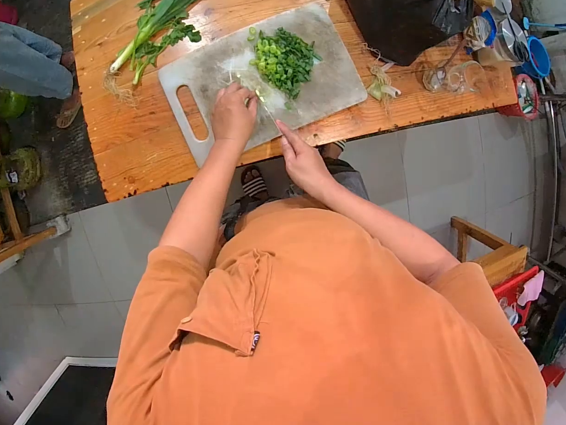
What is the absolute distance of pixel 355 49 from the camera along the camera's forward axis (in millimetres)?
543

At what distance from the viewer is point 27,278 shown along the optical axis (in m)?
1.797

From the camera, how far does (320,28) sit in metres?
0.518

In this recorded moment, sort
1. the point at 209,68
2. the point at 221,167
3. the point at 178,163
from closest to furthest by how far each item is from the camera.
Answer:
the point at 221,167
the point at 209,68
the point at 178,163

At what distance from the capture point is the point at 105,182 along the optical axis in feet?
1.905

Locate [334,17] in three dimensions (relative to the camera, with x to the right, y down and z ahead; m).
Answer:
(0.129, -0.428, 0.518)

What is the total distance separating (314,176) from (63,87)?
1.305 meters

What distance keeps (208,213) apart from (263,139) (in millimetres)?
235

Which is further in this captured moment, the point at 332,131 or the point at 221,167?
the point at 332,131

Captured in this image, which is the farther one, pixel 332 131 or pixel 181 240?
pixel 332 131

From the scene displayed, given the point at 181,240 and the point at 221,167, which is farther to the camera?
the point at 221,167

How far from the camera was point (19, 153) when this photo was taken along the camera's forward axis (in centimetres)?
110.7

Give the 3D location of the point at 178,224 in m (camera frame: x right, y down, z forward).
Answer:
(-0.148, 0.019, 0.384)

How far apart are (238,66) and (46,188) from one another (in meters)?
1.582

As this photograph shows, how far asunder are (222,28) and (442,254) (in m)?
0.599

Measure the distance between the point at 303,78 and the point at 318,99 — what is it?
0.179 ft

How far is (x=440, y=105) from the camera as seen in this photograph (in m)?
0.581

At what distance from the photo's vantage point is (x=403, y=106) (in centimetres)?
58.0

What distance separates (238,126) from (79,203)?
149.0cm

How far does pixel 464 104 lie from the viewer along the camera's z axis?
588 mm

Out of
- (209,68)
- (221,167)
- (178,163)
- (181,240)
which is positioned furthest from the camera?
(178,163)

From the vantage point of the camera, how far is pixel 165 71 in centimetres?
52.3

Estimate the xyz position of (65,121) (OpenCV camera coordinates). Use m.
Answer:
(-1.173, -0.483, 1.149)
